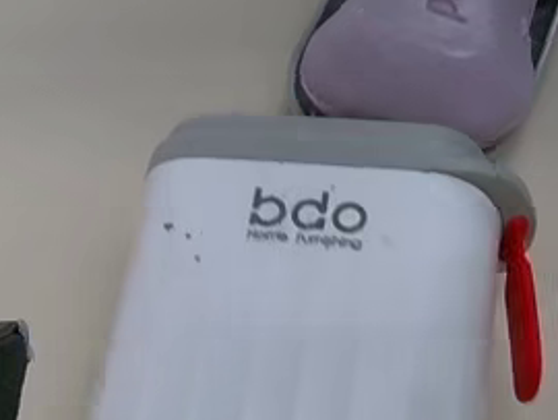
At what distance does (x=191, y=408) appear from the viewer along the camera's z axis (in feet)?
0.374

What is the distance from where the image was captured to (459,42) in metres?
0.169

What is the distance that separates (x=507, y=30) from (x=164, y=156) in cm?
7.8

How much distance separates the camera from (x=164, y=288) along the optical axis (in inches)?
4.92

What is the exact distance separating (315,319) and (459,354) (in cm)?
2.1

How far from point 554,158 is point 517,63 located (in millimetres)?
21

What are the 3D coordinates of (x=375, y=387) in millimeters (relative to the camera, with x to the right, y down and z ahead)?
(13, 25, 113)

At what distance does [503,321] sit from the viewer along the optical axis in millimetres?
148

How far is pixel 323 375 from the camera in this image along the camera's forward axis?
0.377 ft

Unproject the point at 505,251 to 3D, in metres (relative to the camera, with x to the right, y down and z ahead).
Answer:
(0.037, 0.007, 0.137)

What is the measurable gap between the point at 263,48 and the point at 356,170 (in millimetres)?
67

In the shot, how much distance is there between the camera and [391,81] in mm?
170

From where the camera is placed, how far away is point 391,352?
11.6cm

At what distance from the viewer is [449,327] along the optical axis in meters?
0.118

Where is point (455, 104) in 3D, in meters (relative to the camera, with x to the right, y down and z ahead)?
(0.035, -0.021, 0.169)

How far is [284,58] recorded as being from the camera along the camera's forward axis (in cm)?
18.7

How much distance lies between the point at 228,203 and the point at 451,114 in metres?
0.060
